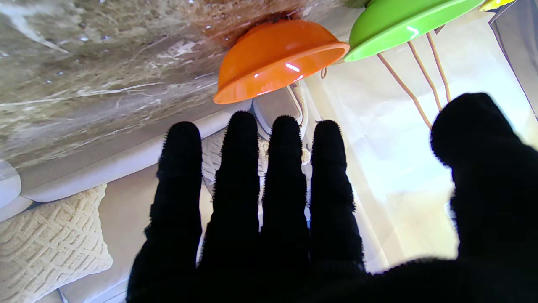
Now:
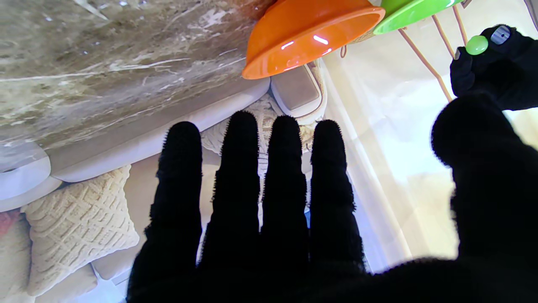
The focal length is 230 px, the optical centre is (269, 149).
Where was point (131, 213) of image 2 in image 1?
[104, 235]
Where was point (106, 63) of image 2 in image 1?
[74, 90]
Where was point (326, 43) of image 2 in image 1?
[297, 70]
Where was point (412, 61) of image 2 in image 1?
[389, 82]
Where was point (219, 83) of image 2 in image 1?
[200, 102]
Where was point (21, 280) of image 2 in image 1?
out of view
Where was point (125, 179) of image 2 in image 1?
[100, 199]
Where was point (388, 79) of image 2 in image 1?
[366, 99]
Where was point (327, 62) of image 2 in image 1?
[308, 83]
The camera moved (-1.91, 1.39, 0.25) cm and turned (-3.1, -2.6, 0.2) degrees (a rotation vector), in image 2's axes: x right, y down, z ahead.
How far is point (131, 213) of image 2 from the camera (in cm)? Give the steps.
Match in image 1: (104, 235)
Lens distortion: small
Without the rotation = (104, 235) rotated by (3.1, 2.6, -0.2) degrees = (122, 219)
Parallax in x = 122 − 131 = -9 px, too small to triangulate
Estimated depth ≈ 49.2 cm
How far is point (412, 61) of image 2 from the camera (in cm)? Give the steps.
Match in image 1: (389, 82)
Lens distortion: small
Without the rotation = (389, 82) rotated by (3.1, 2.6, -0.2) degrees = (405, 66)
Parallax in x = 405 − 412 = -7 px, too small to triangulate
Estimated depth ≈ 61.7 cm
